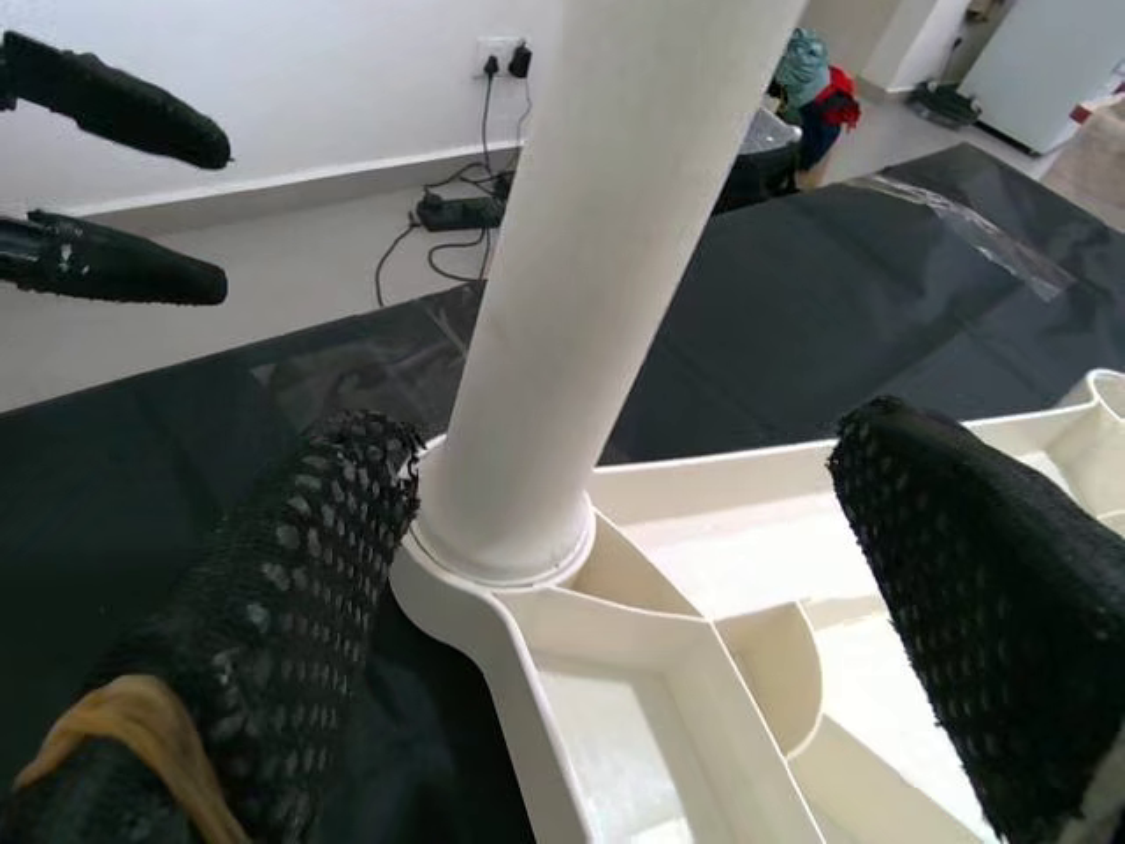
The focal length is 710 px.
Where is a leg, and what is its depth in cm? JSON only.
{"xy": [617, 229], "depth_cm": 12.6}
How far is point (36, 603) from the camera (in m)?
0.175
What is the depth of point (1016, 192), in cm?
58.3
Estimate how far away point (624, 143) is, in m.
0.118
